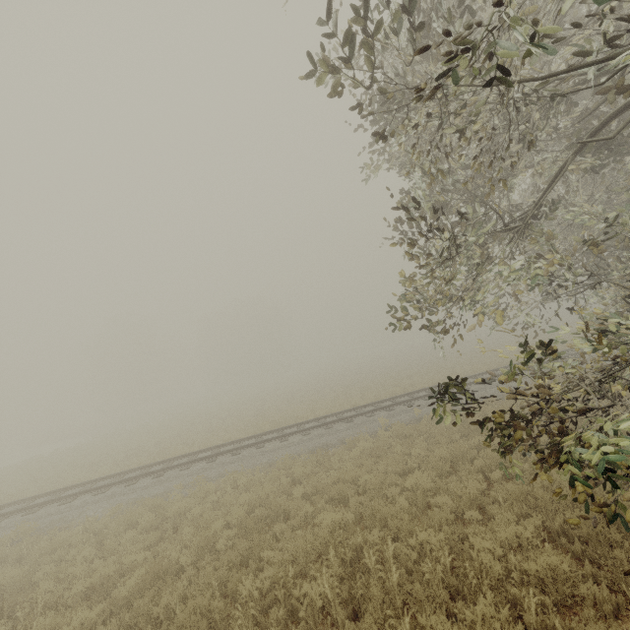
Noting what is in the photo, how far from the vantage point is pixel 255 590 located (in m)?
5.92

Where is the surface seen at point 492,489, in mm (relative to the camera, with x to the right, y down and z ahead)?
(4347, 4275, 7707)

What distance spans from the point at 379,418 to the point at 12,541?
1361cm

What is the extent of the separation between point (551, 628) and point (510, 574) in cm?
109

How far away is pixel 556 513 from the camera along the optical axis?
601cm

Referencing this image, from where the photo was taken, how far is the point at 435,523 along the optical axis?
6.62 m

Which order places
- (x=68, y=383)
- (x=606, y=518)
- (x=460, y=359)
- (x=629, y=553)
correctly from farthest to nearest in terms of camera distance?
1. (x=68, y=383)
2. (x=460, y=359)
3. (x=629, y=553)
4. (x=606, y=518)

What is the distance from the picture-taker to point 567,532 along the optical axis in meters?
5.77

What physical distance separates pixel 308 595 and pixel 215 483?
792 cm

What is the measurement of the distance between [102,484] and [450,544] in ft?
44.9

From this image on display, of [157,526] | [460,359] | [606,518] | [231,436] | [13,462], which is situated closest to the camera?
[606,518]

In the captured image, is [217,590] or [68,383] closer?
[217,590]

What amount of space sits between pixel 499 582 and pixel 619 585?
157cm

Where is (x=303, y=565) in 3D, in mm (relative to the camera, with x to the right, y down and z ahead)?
(-232, 5129, 6449)

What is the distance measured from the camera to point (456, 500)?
7477mm

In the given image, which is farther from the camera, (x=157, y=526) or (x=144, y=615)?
(x=157, y=526)

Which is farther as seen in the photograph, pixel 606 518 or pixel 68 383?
pixel 68 383

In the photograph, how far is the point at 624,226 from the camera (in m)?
5.95

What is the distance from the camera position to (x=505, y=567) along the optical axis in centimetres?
529

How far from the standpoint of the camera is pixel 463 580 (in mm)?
5340
